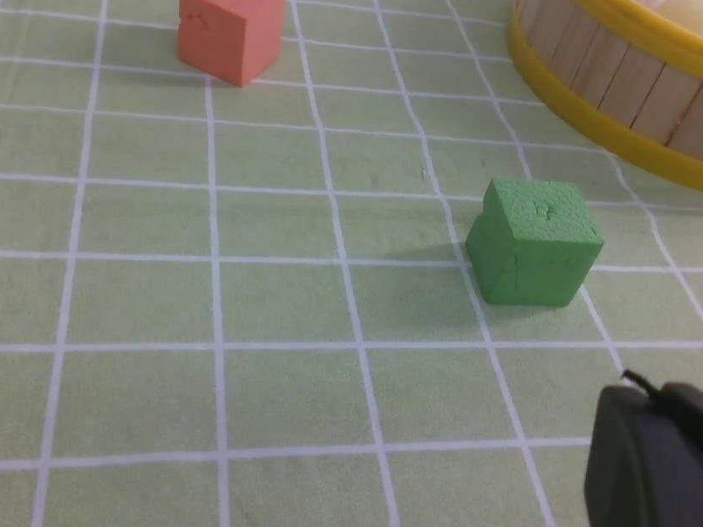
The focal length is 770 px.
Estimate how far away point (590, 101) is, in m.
0.372
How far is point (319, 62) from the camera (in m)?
0.377
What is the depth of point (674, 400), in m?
0.108
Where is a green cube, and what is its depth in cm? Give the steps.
Pixel: (533, 244)
Opposite edges: (466, 239), (602, 247)
Apparent size = √((602 − 466)² + (247 − 239)²) = 136 px
Real size ≈ 5.1 cm
Distance from the camera = focal length × real size / apparent size = 770 × 5.1 / 136 = 28.9 cm
